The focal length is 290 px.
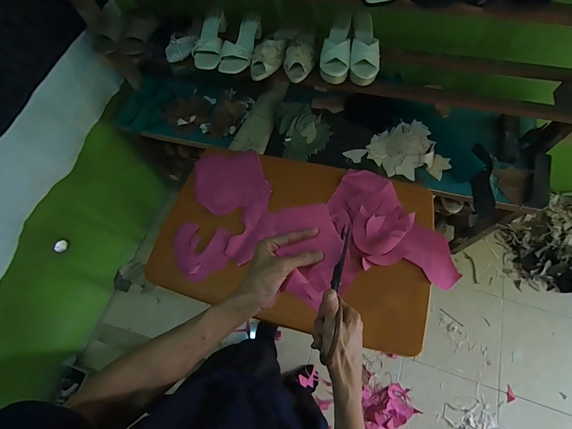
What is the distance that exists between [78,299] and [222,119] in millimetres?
1051

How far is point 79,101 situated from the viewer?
3.314 feet

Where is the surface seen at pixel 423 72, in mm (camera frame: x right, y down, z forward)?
(524, -542, 1084)

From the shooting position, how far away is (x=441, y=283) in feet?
2.36

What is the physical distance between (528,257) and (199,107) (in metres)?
1.69

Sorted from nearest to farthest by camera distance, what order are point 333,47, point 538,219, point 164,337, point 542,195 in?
point 164,337 < point 333,47 < point 542,195 < point 538,219

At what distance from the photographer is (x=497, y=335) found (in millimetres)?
1278

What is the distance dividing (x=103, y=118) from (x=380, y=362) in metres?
1.54

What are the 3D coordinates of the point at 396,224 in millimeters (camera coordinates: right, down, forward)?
(300, 28, 775)

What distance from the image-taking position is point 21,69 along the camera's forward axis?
0.83 metres

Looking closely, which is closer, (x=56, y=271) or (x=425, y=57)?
(x=425, y=57)

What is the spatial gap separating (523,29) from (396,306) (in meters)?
0.96

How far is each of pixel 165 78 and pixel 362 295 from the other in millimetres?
1118

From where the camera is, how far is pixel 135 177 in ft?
4.40

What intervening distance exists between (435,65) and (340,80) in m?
0.35

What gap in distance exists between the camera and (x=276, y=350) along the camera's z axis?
1303 mm

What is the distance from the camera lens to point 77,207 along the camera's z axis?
1.14m

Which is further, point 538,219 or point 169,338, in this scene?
point 538,219

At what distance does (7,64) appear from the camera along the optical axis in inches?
31.09

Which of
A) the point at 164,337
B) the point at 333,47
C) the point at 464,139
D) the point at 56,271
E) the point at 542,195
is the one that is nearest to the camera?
the point at 164,337

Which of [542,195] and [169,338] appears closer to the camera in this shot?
[169,338]

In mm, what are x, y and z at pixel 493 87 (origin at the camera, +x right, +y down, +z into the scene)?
(714, -437, 982)

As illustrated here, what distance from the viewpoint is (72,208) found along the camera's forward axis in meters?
1.12
